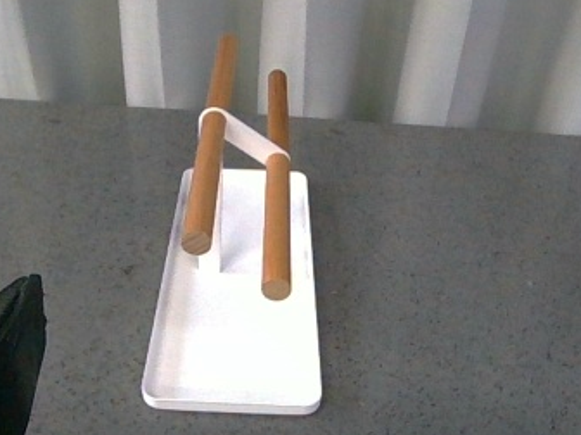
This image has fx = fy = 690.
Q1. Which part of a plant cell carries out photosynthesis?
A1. The chloroplast carries out photosynthesis in a plant cell.

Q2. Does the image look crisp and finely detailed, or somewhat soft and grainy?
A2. The image looks somewhat soft and grainy.

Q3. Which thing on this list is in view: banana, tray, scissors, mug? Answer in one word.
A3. Tray

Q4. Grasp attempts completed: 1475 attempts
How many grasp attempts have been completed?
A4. A total of 1475 grasp attempts have been completed.

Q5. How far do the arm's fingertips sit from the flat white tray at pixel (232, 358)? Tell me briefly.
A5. Around 35.2 cm, I'd say.

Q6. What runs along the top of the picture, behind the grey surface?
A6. It is a pale, curtain-like backdrop with vertical folds.

